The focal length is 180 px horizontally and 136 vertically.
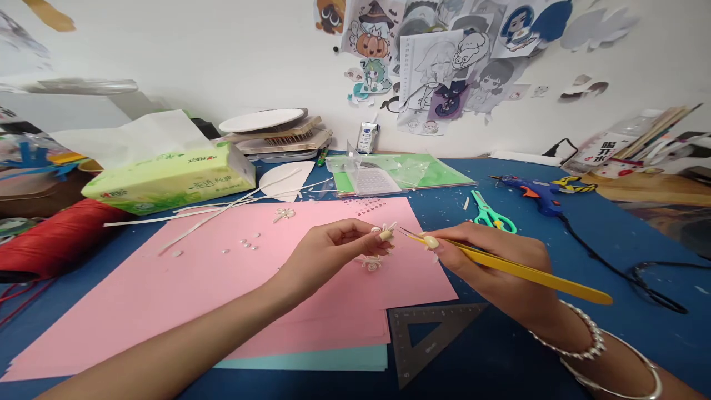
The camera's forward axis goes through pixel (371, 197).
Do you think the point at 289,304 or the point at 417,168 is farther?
the point at 417,168

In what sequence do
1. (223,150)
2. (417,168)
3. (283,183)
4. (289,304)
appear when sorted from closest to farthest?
(289,304), (223,150), (283,183), (417,168)

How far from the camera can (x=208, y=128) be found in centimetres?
48.6

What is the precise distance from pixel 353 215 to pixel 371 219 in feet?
0.100

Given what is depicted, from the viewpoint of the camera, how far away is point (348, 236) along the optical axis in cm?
19.0

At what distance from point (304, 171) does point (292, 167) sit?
0.120ft

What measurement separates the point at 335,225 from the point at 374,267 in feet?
0.315

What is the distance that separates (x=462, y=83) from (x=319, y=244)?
0.554 meters

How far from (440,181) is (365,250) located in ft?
0.937

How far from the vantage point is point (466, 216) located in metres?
0.308

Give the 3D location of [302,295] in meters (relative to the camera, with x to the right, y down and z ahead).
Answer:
(-0.052, 0.098, 0.133)

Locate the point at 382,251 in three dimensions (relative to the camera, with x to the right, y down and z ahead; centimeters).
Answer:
(1.1, 7.3, 17.7)

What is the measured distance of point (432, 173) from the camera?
401mm

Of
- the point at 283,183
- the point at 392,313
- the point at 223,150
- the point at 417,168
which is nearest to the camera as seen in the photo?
the point at 392,313

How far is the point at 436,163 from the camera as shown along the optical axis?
45.8cm

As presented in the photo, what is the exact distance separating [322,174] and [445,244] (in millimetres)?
328

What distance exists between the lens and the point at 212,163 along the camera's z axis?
10.25 inches

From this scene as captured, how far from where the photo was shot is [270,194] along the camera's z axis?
32.0 centimetres

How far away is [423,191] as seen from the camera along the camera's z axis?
14.06 inches

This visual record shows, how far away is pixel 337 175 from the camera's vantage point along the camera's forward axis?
1.233 ft

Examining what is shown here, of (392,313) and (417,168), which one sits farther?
(417,168)

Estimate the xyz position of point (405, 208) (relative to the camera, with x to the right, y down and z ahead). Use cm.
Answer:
(6.2, 2.7, 31.3)

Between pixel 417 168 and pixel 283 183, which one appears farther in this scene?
pixel 417 168
